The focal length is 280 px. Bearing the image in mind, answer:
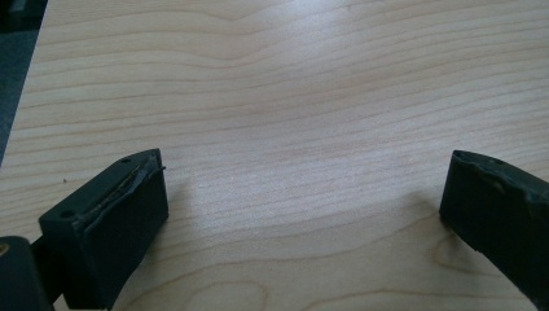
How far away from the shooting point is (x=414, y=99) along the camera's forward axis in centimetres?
11.6

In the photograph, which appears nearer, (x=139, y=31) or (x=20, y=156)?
(x=20, y=156)

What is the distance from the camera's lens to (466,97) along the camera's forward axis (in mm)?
116

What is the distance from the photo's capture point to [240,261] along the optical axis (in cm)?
9.0

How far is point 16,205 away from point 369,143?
0.128 meters

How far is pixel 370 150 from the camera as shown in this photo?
106mm

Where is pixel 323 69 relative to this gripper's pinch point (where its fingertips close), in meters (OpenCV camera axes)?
(0.012, -0.046, 0.011)

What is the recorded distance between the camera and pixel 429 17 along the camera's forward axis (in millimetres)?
137

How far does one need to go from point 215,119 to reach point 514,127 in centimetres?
11.8

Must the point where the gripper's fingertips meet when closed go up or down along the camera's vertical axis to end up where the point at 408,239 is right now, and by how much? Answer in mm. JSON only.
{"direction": "down", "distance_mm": 20}

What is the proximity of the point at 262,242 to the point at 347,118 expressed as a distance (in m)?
0.059

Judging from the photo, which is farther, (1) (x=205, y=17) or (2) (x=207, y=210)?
(1) (x=205, y=17)

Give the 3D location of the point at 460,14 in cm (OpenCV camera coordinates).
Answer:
(9.1, -6.9, 13.7)

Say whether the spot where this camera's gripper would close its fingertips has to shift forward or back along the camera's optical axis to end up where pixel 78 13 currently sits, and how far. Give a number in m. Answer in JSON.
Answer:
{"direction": "forward", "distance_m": 0.028}

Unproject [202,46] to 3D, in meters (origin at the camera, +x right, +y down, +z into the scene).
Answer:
(-0.034, -0.051, 0.131)

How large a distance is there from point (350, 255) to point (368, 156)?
37 mm

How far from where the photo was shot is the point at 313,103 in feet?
0.382

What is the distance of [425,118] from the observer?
0.112 meters

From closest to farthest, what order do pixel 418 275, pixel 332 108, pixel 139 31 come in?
pixel 418 275 → pixel 332 108 → pixel 139 31

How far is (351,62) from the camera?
0.125 metres

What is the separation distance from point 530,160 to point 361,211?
0.068 meters

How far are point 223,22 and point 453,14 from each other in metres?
0.113

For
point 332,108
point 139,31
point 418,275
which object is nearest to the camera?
point 418,275

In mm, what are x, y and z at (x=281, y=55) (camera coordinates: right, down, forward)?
(3, -46, 128)

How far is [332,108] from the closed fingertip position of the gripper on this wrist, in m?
0.030

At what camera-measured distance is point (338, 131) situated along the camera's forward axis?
0.362ft
